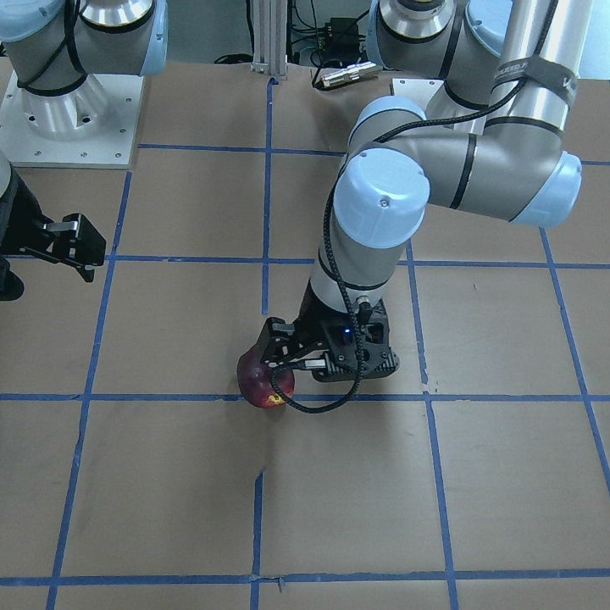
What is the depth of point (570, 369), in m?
0.900
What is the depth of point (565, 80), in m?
0.548
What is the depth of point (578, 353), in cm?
90.9
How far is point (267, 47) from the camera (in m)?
1.143
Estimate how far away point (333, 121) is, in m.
1.134
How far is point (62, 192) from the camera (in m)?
1.028
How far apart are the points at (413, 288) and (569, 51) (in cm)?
46.2
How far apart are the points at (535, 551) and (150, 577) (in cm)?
49.0
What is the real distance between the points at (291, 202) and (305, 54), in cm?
143.7
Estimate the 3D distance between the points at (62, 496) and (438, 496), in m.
0.497
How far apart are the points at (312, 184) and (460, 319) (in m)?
0.356
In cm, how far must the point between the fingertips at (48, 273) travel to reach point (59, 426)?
27.6
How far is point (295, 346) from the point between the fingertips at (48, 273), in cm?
28.1
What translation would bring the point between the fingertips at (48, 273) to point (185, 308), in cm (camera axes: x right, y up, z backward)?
9.0, -3.8, -27.7
